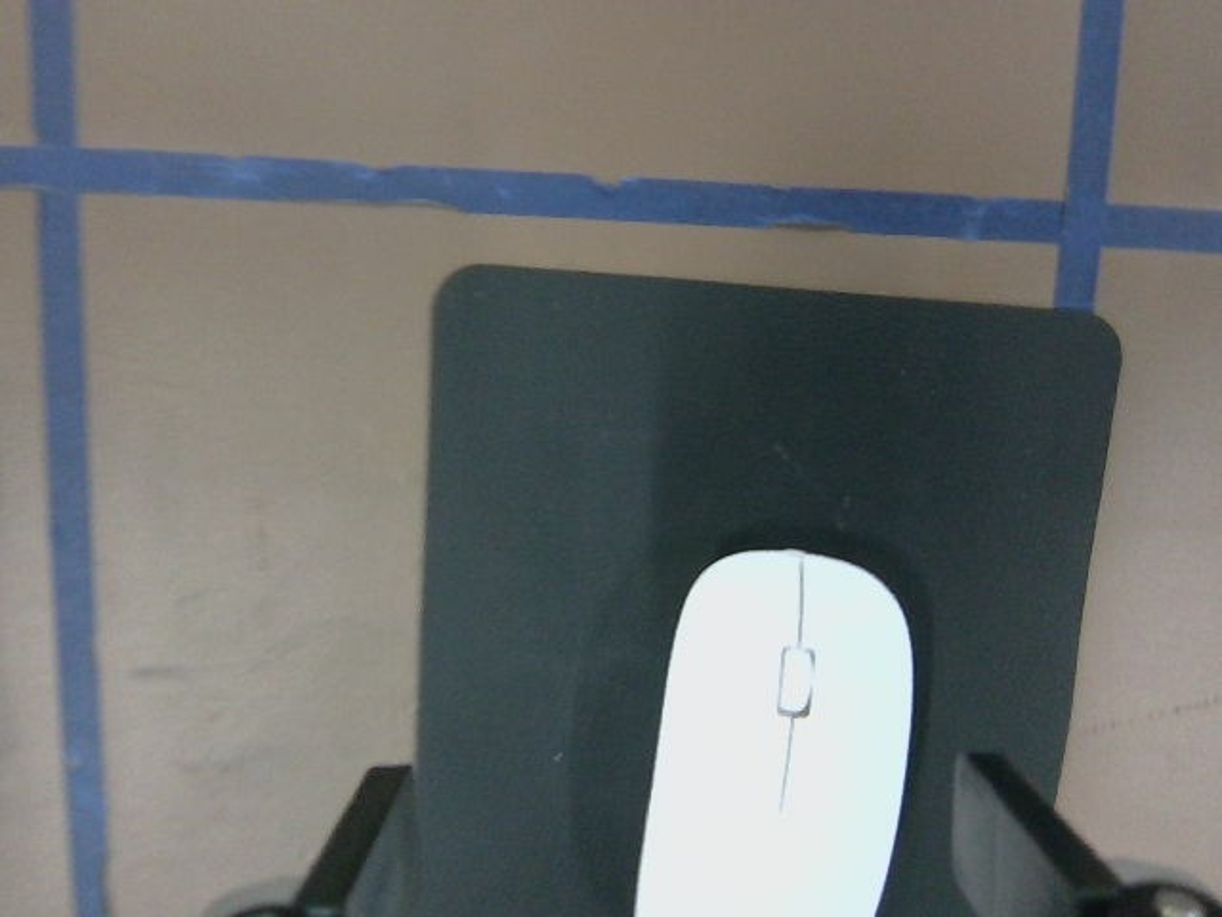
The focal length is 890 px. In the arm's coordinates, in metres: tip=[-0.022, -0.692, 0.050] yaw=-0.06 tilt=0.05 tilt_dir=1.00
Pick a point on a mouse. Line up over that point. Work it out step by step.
Mouse: at (787, 702)
Where the gripper would land: (664, 706)
Error right in the picture ≈ 0.028 m
Error up in the picture ≈ 0.001 m
Picture right, in the arm's axes = (cos(yaw), sin(yaw)) = (cos(-0.06), sin(-0.06)) = (0.998, -0.060)
Picture up, in the arm's axes = (-sin(yaw), cos(yaw)) = (0.060, 0.998)
Move = error right × picture right + error up × picture up = 0.028 × (0.998, -0.060) + 0.001 × (0.060, 0.998) = (0.028, -0.001) m
Goal = tip + move = (-0.022, -0.692) + (0.028, -0.001) = (0.006, -0.693) m
Length of the move = √(0.028² + (-0.001)²) = 0.028 m
Lined up before the move (within 0.02 m)? 0.028 ≥ 0.02, so no
